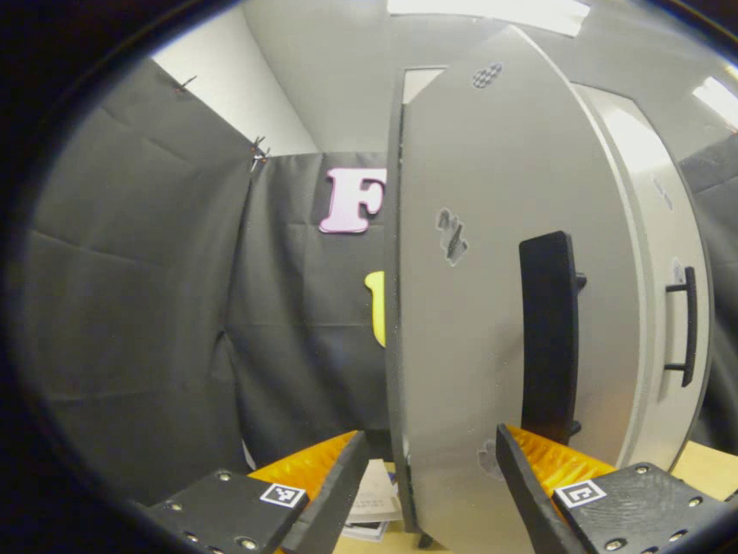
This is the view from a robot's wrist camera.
pixel column 329, row 198 depth value: 43.2 inches
direct distance pixel column 235, row 279–pixel column 354, row 324: 19.0 inches
nearer item, pixel column 325, row 353 vs pixel column 361, row 161: Pixel column 325, row 353
pixel column 354, row 324 depth value: 36.7 inches
